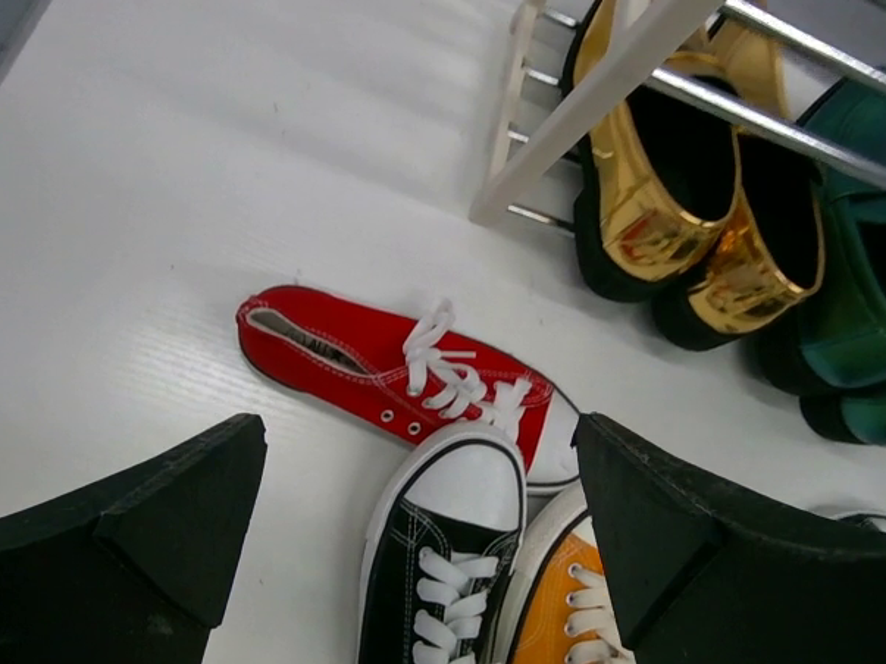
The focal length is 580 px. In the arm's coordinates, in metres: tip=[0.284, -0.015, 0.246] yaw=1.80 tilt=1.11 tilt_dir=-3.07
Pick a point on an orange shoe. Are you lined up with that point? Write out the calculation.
Orange shoe: pixel (557, 639)
Spot straight below the gripper: (323, 455)
Gap right in the image ≈ 0.137 m
Gap up in the image ≈ -0.111 m
Image right, in the arm's axes = (cos(yaw), sin(yaw)) = (cos(1.80), sin(1.80)) = (-0.227, 0.974)
Image up, in the arm's axes = (-sin(yaw), cos(yaw)) = (-0.974, -0.227)
Move = gap right × image right + gap up × image up = 0.137 × (-0.227, 0.974) + (-0.111) × (-0.974, -0.227) = (0.077, 0.159) m
Target = tip + move = (0.284, -0.015) + (0.077, 0.159) = (0.361, 0.144) m
Distance to move = √(0.077² + 0.159²) = 0.177 m
Lined up (within 0.02 m)? 0.177 ≥ 0.02, so no
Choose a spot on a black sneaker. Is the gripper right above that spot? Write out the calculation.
Black sneaker: pixel (448, 520)
Spot straight below the gripper: (323, 455)
Gap right in the image ≈ 0.065 m
Gap up in the image ≈ -0.039 m
Image right, in the arm's axes = (cos(yaw), sin(yaw)) = (cos(1.80), sin(1.80)) = (-0.227, 0.974)
Image up, in the arm's axes = (-sin(yaw), cos(yaw)) = (-0.974, -0.227)
Move = gap right × image right + gap up × image up = 0.065 × (-0.227, 0.974) + (-0.039) × (-0.974, -0.227) = (0.023, 0.072) m
Target = tip + move = (0.284, -0.015) + (0.023, 0.072) = (0.307, 0.057) m
Distance to move = √(0.023² + 0.072²) = 0.076 m
Lined up (within 0.02 m)? 0.076 ≥ 0.02, so no
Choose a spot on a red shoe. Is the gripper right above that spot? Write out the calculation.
Red shoe: pixel (373, 363)
Spot straight below the gripper: (323, 455)
Gap right in the image ≈ 0.021 m
Gap up in the image ≈ 0.052 m
Image right, in the arm's axes = (cos(yaw), sin(yaw)) = (cos(1.80), sin(1.80)) = (-0.227, 0.974)
Image up, in the arm's axes = (-sin(yaw), cos(yaw)) = (-0.974, -0.227)
Move = gap right × image right + gap up × image up = 0.021 × (-0.227, 0.974) + 0.052 × (-0.974, -0.227) = (-0.055, 0.009) m
Target = tip + move = (0.284, -0.015) + (-0.055, 0.009) = (0.229, -0.006) m
Distance to move = √((-0.055)² + 0.009²) = 0.056 m
Lined up (within 0.02 m)? 0.056 ≥ 0.02, so no
